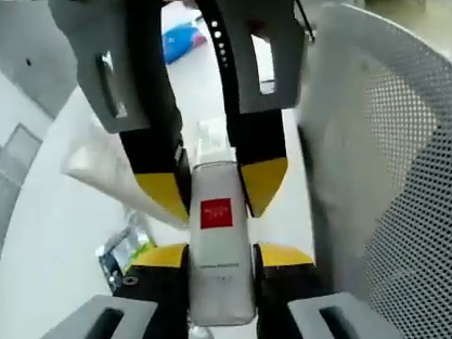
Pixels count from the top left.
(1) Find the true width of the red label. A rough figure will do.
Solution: 15 millimetres
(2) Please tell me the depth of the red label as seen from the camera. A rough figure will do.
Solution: 109 millimetres
